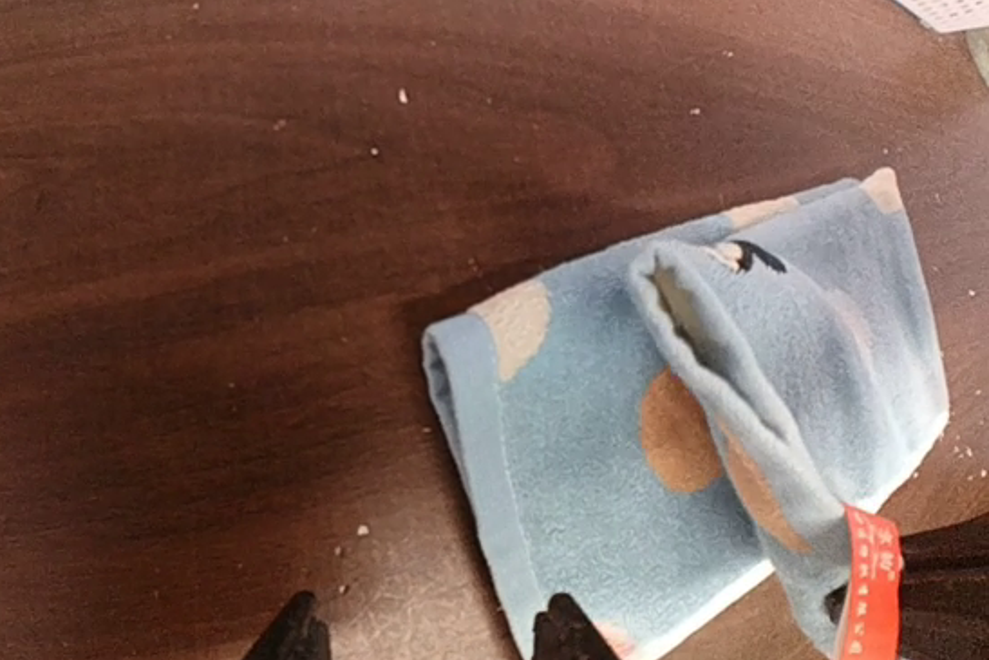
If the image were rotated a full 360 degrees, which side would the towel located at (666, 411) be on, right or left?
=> right
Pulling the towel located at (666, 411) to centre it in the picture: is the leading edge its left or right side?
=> left
